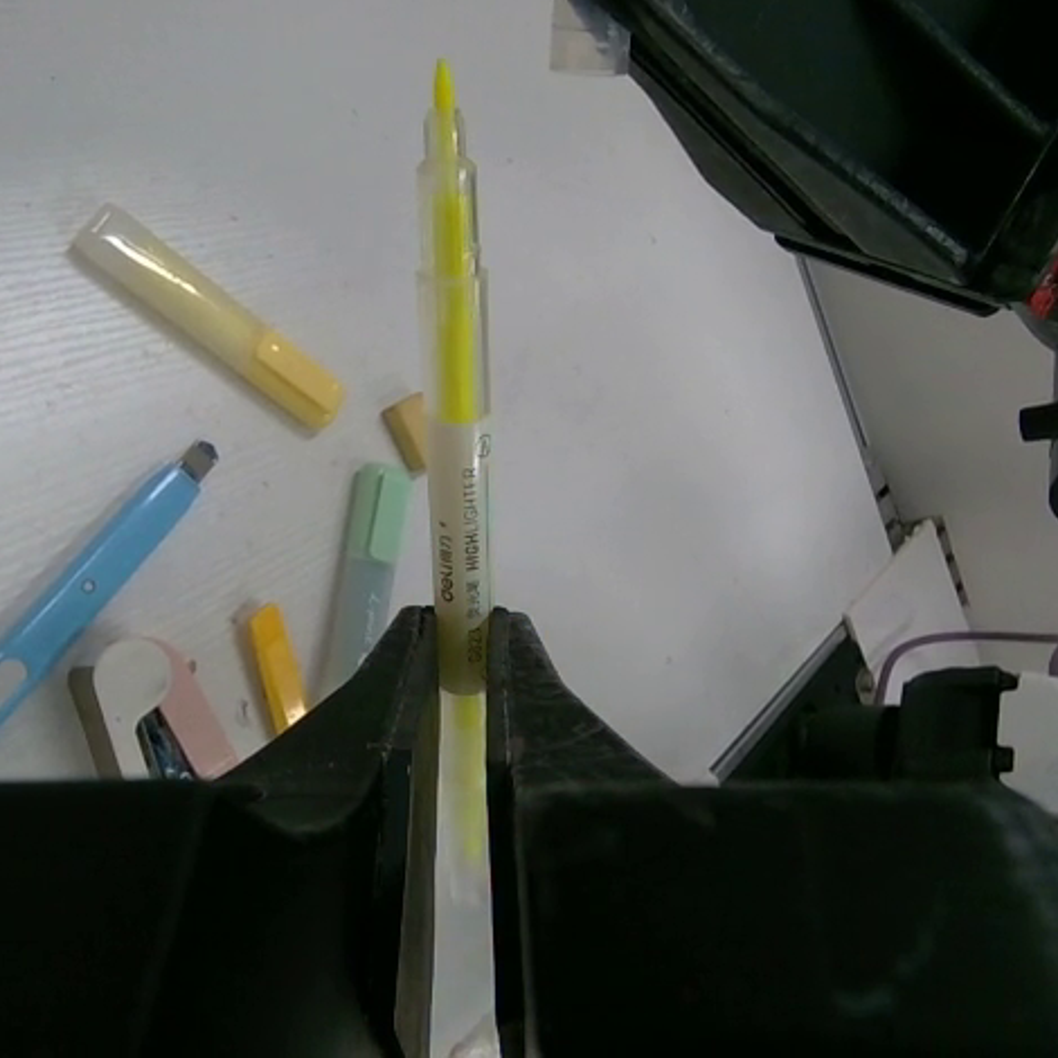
Input: Starting at the middle of the photo, does the path to the blue pen at (28, 653) head away from or towards the left border?
[A] away from
[B] towards
Output: [B]
Input: If the robot visits the blue pen at (28, 653) first and then the yellow pen at (451, 275), which way does it travel between them, right or left?
[A] left
[B] right
Output: [B]
Input: A curtain is lowered over the photo from its top edge. Which of the tan eraser or the blue pen at (28, 653) gets covered first?
[A] the blue pen
[B] the tan eraser
Output: [B]
